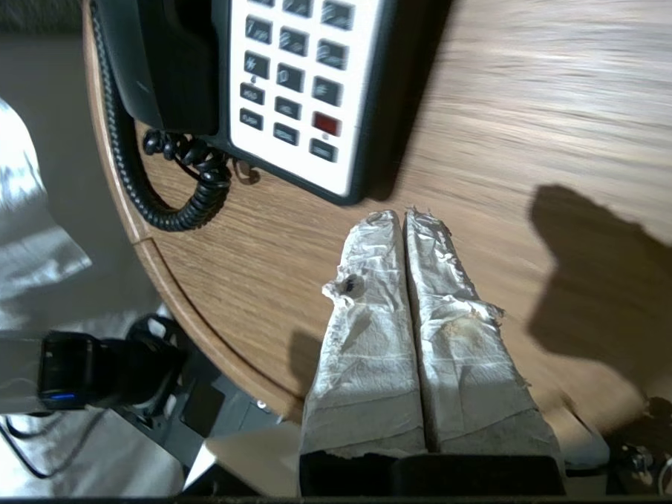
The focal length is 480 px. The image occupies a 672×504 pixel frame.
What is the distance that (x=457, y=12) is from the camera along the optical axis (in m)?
0.184

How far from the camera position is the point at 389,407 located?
0.070m

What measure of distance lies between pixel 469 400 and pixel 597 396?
15.2cm

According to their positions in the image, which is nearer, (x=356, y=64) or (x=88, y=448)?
(x=356, y=64)

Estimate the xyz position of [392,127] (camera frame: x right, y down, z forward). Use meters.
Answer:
(0.024, -0.053, 0.203)

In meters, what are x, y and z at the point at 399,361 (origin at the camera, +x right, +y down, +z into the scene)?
(0.010, 0.018, 0.077)

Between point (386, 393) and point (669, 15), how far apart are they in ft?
0.502

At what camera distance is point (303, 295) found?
0.274m

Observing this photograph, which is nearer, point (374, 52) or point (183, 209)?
point (374, 52)

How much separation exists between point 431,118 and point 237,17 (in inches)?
3.73

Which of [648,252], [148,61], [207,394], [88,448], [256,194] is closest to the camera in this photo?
[648,252]

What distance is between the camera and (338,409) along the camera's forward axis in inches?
2.74

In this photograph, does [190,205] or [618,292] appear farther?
[190,205]

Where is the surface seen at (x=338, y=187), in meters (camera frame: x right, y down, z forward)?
(0.001, -0.028, 0.212)

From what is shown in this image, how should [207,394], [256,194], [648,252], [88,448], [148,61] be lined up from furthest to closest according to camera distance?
[88,448] → [207,394] → [256,194] → [148,61] → [648,252]

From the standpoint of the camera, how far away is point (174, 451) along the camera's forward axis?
61.6cm

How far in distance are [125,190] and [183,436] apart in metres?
0.392

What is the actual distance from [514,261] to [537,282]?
0.013m

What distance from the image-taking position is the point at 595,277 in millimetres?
180

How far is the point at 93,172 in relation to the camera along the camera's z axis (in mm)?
666

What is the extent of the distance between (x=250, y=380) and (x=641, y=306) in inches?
9.30

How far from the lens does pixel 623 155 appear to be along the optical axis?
0.161m

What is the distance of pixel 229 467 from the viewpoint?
31.6 centimetres
